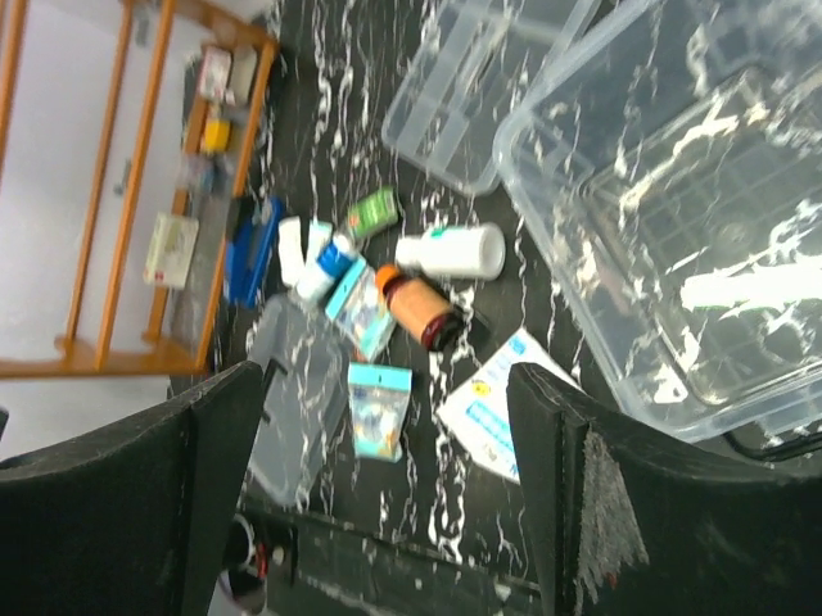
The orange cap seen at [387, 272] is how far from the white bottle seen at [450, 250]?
9 cm

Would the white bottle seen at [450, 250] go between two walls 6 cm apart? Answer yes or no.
yes

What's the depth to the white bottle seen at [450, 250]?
43 cm

